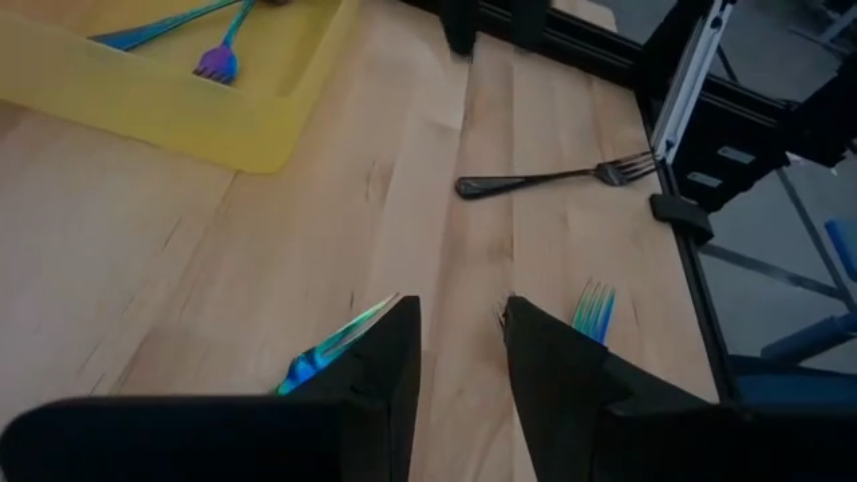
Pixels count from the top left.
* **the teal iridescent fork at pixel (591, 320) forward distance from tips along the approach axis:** 14.9 centimeters
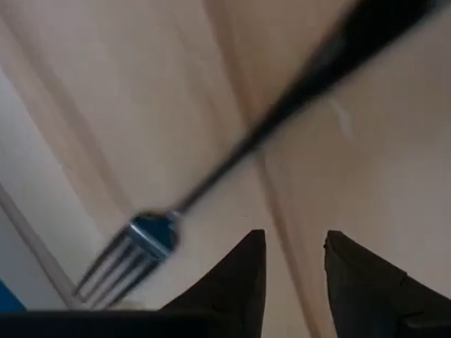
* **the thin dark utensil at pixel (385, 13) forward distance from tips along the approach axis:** 1.5 centimeters
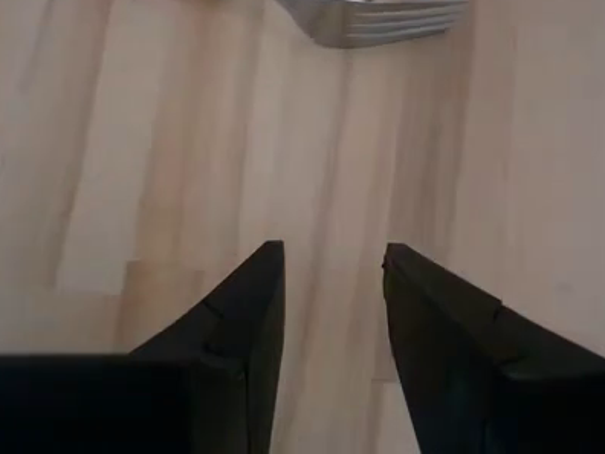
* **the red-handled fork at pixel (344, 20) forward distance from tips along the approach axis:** 11.0 centimeters
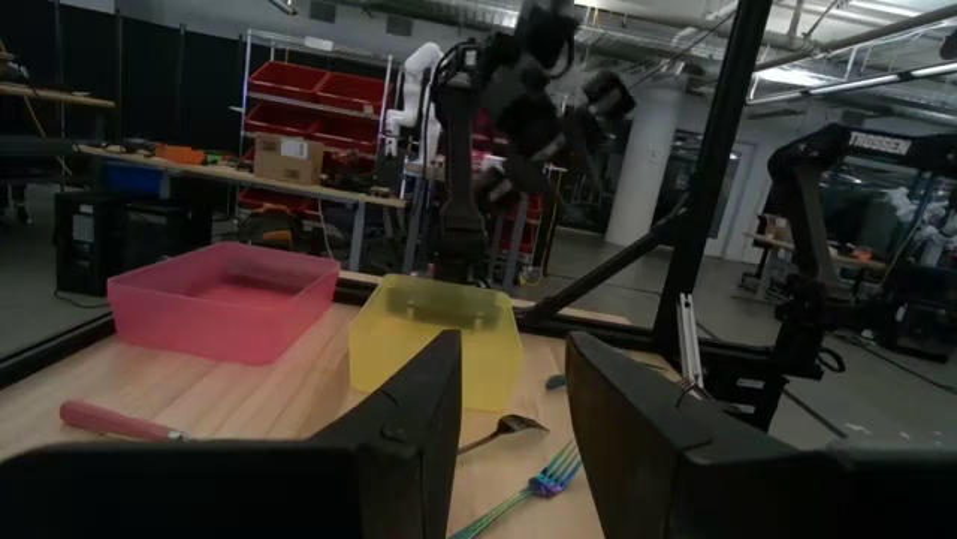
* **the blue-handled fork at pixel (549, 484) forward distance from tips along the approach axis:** 22.6 centimeters
